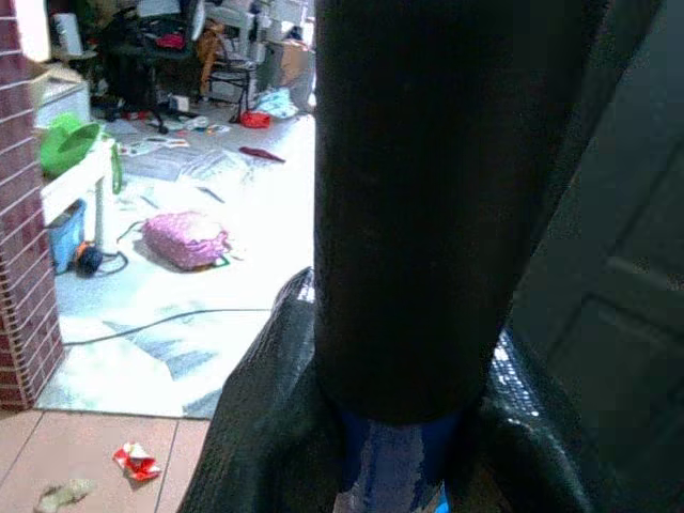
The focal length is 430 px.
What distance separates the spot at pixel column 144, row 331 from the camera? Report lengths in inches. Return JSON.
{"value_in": 46.2}

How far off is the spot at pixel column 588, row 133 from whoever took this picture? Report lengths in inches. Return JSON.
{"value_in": 28.4}

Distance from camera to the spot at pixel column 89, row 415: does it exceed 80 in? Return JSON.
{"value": false}

